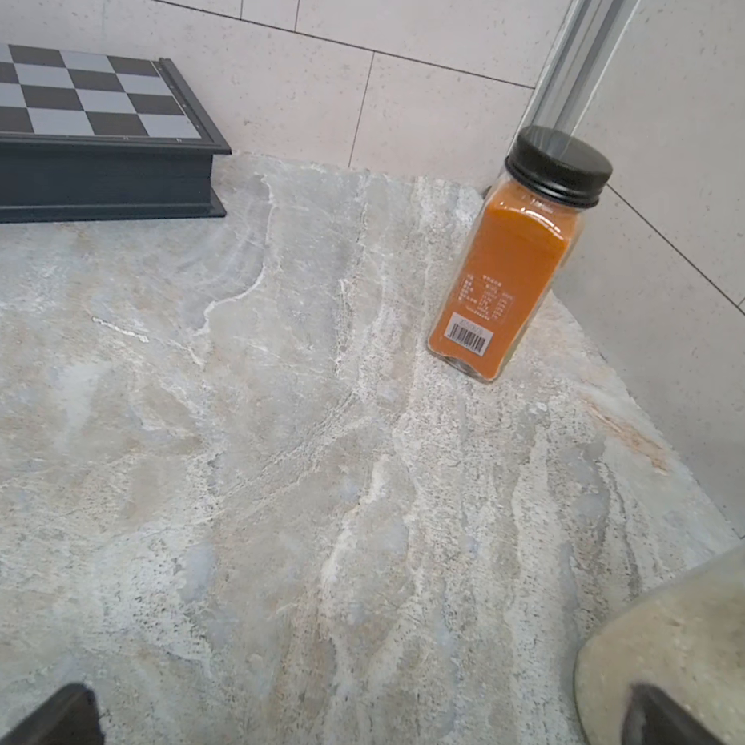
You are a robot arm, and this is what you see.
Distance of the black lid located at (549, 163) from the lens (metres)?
0.223 m
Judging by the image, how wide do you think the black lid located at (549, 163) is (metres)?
0.041 m
